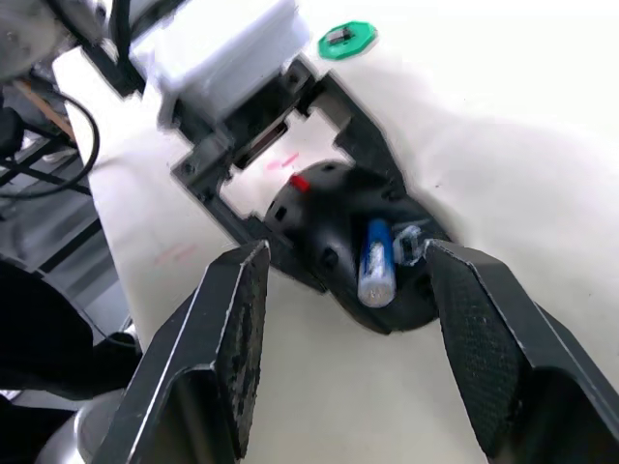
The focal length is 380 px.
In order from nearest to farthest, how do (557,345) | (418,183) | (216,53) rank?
1. (557,345)
2. (216,53)
3. (418,183)

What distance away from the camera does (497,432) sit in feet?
0.207

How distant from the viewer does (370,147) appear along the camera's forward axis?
0.181 m

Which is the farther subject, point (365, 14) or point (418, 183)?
point (365, 14)

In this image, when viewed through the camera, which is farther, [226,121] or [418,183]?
[418,183]

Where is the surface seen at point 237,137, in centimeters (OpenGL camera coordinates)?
(-2.9, 3.7, -15.5)

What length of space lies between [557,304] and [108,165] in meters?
0.335

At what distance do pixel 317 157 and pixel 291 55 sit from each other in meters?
0.116

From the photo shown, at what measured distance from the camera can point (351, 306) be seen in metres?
0.161

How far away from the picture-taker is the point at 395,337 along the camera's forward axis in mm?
157

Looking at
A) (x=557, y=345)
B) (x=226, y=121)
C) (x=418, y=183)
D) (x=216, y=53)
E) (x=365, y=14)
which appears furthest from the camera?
(x=365, y=14)

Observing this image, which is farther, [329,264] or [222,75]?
[329,264]

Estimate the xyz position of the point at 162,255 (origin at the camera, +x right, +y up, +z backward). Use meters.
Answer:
(-0.092, -0.017, -0.236)

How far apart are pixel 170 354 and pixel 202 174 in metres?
0.103

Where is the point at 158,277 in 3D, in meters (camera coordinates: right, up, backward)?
(-0.090, -0.030, -0.226)

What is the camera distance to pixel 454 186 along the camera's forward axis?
0.187 m

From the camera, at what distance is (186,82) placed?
0.111 metres

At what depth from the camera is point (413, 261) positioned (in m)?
0.154

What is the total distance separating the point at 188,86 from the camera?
0.113 m

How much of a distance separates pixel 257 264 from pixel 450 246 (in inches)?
1.78

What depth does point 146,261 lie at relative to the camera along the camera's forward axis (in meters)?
0.238

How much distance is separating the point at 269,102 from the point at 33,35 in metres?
0.110

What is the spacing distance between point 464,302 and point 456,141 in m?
0.148
